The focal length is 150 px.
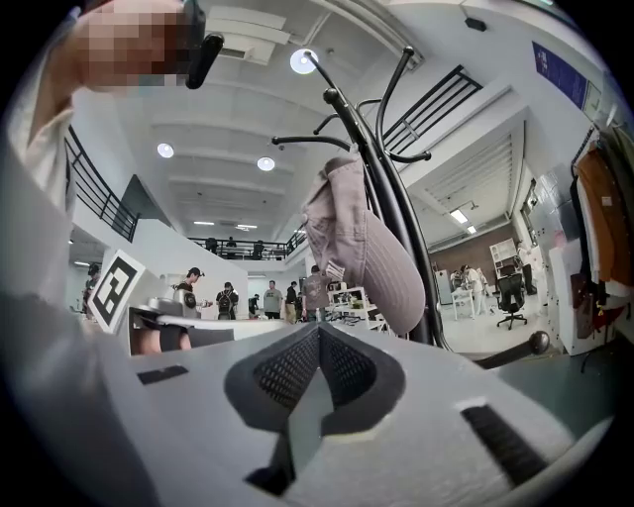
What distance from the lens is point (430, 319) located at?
15.7 centimetres

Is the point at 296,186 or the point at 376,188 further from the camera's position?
the point at 296,186

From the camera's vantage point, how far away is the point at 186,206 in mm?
5966

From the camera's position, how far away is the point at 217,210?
6840mm

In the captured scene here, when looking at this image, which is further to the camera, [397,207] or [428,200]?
[428,200]

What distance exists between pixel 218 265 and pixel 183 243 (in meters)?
1.34

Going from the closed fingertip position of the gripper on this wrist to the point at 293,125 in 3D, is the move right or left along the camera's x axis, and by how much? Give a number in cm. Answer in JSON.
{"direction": "left", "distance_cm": 74.8}

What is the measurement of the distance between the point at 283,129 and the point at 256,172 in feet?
7.08

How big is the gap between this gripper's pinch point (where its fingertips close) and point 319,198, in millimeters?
199

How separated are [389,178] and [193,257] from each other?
5.29 m

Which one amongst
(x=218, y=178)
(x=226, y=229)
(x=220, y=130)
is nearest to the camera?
(x=220, y=130)

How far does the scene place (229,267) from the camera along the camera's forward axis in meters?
4.34

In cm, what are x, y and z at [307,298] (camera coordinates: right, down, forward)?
(-17.2, 85.5, 249.9)

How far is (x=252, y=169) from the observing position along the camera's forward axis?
17.314 feet

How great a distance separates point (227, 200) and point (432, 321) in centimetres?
807.5

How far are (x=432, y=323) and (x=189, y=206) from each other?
9.11 metres

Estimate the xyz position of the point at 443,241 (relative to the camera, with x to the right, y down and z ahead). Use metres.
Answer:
(5.049, -0.318, 4.969)

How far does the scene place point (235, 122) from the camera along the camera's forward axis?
3445 mm

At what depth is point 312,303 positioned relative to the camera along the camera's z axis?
245.1 cm

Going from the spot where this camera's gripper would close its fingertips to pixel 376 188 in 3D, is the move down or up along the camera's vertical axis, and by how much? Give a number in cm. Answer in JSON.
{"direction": "up", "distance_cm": 15.0}

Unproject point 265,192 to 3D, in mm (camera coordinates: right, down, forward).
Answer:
(-2400, -2630, 6513)

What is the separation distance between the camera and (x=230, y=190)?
591.5 cm

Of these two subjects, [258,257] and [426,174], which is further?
[258,257]

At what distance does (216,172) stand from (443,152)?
22.714 feet

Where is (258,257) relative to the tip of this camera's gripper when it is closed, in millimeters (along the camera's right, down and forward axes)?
(-2669, 349, 6340)

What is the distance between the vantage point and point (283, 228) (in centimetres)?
806.6

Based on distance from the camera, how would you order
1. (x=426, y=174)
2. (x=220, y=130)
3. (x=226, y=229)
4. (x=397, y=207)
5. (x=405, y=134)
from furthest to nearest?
(x=226, y=229) → (x=220, y=130) → (x=405, y=134) → (x=426, y=174) → (x=397, y=207)
